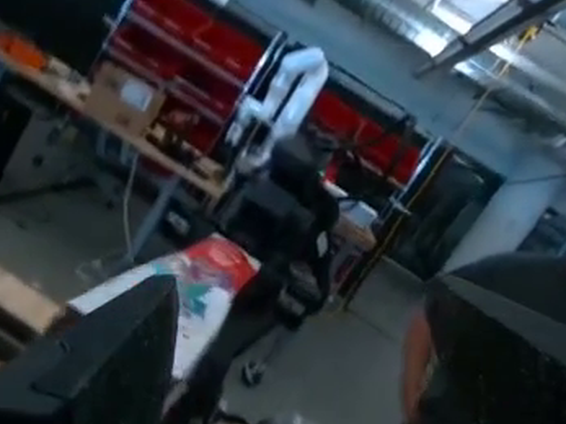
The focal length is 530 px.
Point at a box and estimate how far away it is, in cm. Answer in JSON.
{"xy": [124, 98], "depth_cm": 267.6}
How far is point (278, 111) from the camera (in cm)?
272.3
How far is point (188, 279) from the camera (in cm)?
30.9
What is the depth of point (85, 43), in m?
4.356
